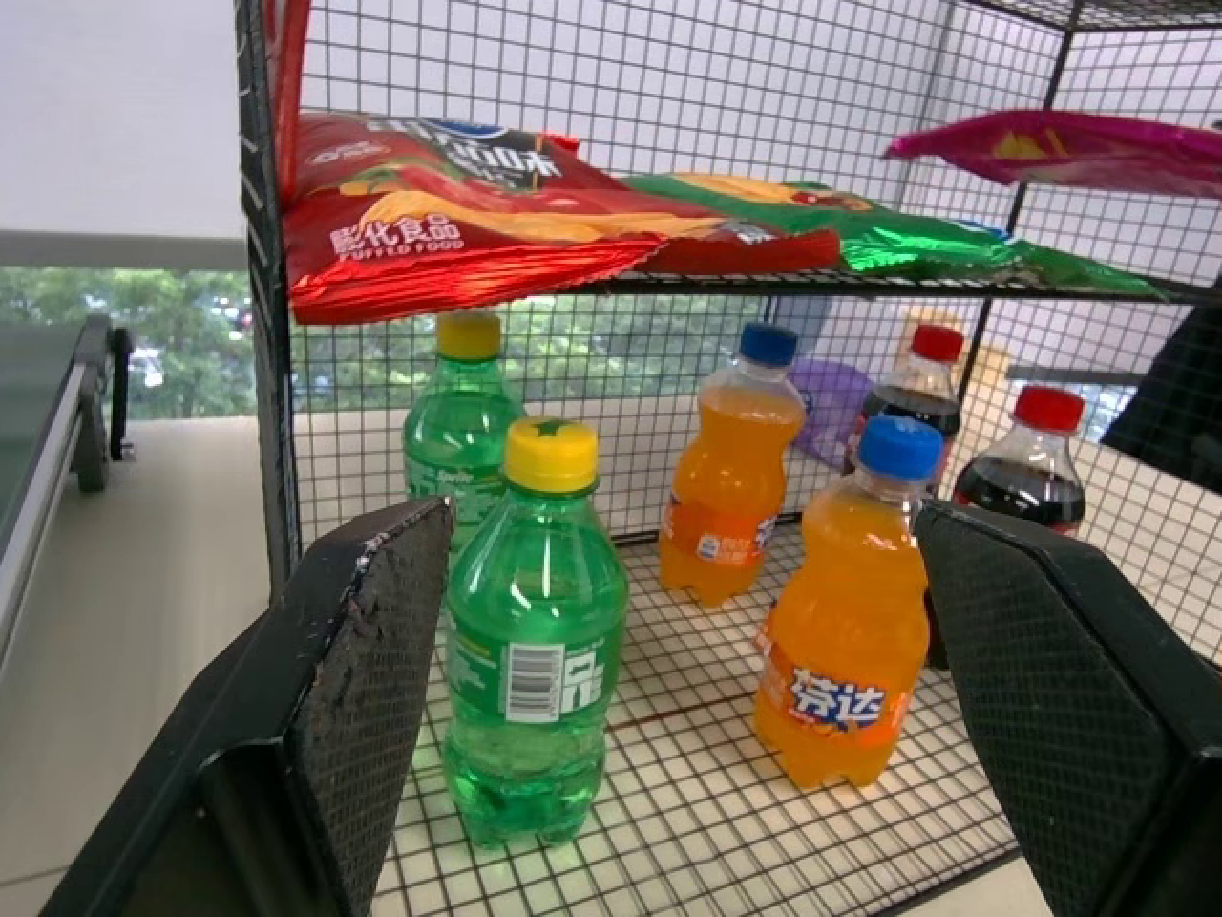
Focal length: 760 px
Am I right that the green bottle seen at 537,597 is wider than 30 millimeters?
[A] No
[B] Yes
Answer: [B]
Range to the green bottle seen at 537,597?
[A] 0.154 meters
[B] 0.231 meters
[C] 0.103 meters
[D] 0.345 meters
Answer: [B]
